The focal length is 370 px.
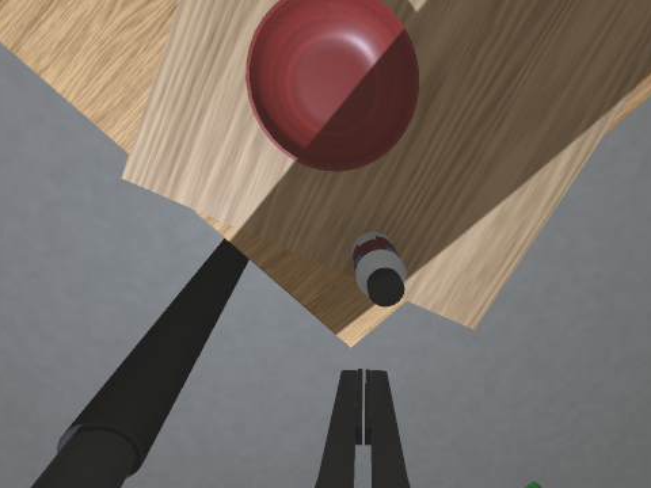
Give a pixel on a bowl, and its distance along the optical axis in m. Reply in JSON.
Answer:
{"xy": [332, 80], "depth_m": 0.324}

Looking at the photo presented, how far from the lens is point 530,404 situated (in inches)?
63.54

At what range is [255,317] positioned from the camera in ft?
4.773

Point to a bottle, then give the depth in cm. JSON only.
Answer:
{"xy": [379, 269], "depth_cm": 30.2}

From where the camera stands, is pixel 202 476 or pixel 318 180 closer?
pixel 318 180

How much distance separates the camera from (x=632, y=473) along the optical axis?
1.776 metres

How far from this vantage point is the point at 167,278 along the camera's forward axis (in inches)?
55.11

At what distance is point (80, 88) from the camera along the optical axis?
33.4cm

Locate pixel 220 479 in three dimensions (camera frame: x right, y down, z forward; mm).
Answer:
(-466, 1065, 1726)

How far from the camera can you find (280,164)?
1.156ft

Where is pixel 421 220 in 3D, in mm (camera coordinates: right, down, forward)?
(100, -25, 370)

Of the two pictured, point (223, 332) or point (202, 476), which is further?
point (202, 476)

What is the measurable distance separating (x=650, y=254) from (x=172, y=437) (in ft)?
7.017

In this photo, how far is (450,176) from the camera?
13.97 inches

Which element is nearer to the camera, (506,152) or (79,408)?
(506,152)

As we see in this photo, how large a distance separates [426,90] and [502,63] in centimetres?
7.4

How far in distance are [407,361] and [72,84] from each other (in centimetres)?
146.4

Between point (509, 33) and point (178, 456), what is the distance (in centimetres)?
193.0

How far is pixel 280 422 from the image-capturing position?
1624 millimetres
